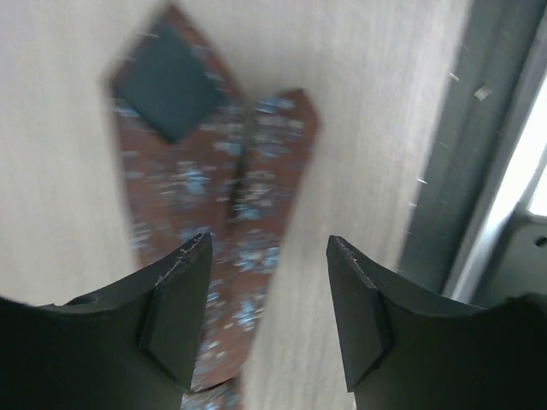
I'd like the distance from the camera to the spot at pixel column 278, row 276. 21.5 cm.
what depth is the spot at pixel column 145, row 309 at 7.5 cm.
Which is farther out, the spot at pixel column 134, row 383 or the spot at pixel column 99, row 88? The spot at pixel column 99, row 88.
